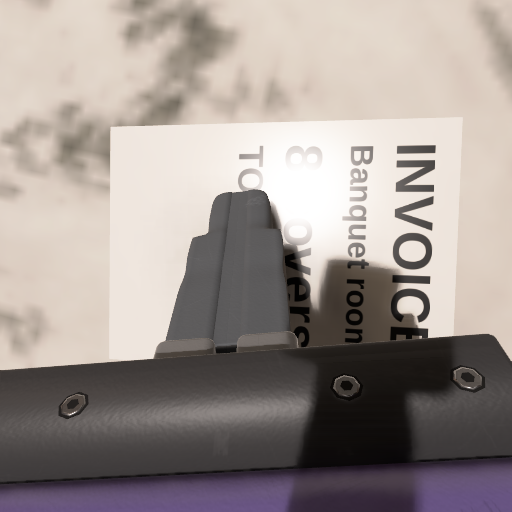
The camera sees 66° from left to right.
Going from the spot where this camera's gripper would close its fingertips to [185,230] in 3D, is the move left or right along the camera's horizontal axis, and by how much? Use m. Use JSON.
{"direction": "left", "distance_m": 0.025}

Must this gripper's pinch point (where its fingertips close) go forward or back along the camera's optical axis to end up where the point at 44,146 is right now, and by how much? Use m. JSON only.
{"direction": "forward", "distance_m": 0.022}

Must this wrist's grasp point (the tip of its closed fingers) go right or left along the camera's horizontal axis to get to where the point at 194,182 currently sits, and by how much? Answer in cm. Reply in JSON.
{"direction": "left", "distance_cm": 2.1}

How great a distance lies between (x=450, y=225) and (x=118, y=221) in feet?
0.438

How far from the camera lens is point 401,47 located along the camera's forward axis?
0.149 metres

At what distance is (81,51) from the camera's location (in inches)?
6.71

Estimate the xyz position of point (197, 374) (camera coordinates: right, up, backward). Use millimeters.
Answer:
(-10, -20, -65)

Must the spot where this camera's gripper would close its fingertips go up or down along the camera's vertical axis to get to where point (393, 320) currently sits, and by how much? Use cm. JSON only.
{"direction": "down", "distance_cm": 3.7}

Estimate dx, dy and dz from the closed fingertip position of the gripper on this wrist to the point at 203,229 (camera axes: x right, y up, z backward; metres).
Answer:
(-0.018, -0.002, -0.011)

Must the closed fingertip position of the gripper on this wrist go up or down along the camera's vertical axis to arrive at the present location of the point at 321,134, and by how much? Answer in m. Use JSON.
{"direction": "up", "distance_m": 0.035}

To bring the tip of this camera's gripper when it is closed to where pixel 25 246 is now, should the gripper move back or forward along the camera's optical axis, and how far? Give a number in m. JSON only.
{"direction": "forward", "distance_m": 0.025}

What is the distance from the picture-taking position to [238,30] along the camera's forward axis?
0.159 meters

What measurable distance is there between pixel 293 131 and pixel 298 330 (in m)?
0.079

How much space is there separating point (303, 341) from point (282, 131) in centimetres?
8.4

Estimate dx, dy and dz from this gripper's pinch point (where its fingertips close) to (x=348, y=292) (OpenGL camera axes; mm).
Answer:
(40, -27, -2)

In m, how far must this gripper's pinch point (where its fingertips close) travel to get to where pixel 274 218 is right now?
0.013

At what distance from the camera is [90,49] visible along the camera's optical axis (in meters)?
0.170

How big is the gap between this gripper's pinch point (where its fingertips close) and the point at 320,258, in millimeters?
33

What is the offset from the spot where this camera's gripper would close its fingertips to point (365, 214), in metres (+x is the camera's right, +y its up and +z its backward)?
(0.046, 0.003, 0.000)

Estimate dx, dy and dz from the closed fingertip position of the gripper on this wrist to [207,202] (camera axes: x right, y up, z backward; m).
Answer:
(-0.016, 0.009, -0.010)
